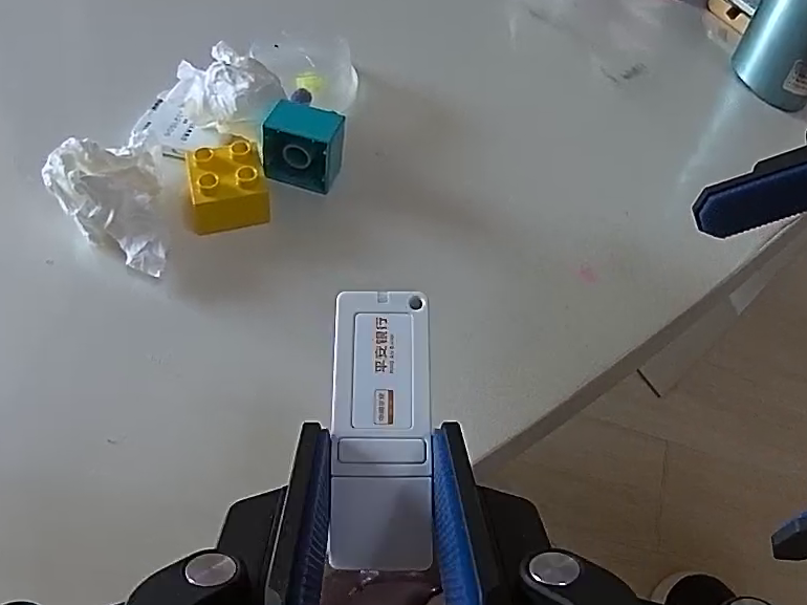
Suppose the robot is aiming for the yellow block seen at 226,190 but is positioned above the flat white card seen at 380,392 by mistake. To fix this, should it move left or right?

Left

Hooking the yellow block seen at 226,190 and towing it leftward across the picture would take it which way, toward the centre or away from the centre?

Away from the centre

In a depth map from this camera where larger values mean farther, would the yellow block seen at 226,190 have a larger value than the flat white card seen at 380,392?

Yes

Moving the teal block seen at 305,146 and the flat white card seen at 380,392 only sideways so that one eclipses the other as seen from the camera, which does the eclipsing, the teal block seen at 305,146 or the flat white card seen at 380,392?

The flat white card

